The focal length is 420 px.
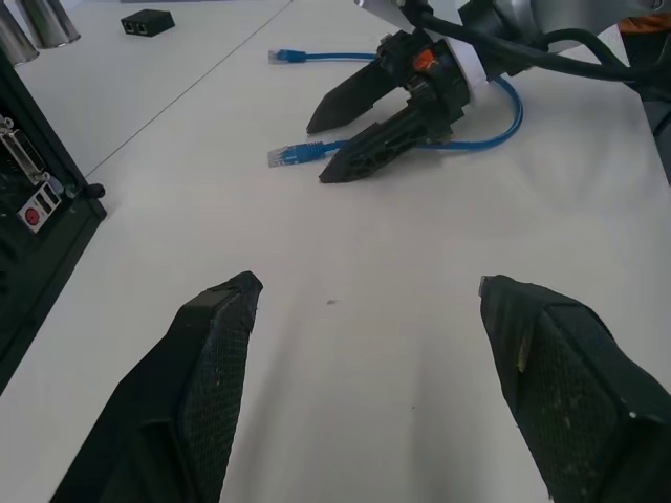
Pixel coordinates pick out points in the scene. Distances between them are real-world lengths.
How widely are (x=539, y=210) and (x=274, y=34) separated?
38.4 centimetres

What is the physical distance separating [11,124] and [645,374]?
26.6cm

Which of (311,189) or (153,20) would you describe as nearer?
(311,189)

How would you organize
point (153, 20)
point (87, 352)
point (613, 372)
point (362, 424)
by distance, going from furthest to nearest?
point (153, 20)
point (87, 352)
point (362, 424)
point (613, 372)

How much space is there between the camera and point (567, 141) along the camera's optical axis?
10.89 inches

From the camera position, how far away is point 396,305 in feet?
0.640

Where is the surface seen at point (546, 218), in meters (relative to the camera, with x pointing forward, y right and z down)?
(0.229, 0.117, -0.020)

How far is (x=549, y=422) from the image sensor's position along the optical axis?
70mm

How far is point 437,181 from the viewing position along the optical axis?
0.255 m

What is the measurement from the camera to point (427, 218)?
0.234m

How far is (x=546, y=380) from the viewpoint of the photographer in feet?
0.233

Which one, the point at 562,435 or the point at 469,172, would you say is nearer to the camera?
the point at 562,435

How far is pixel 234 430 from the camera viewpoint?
8.2 cm

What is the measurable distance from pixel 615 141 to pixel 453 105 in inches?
5.01

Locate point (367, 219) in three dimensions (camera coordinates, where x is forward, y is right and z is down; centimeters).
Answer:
(23.8, 1.8, -2.0)

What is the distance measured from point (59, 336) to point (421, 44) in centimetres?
25.3

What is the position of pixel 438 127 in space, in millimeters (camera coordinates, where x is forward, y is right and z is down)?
(246, 61, -76)

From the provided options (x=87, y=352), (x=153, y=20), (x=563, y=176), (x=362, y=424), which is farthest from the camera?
(x=153, y=20)

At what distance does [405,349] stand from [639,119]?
0.257 meters

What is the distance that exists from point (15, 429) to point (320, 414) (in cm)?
13.2

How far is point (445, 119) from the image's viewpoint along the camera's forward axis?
9.55 inches

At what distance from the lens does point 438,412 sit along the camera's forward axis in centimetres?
16.0

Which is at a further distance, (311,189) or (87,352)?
(311,189)
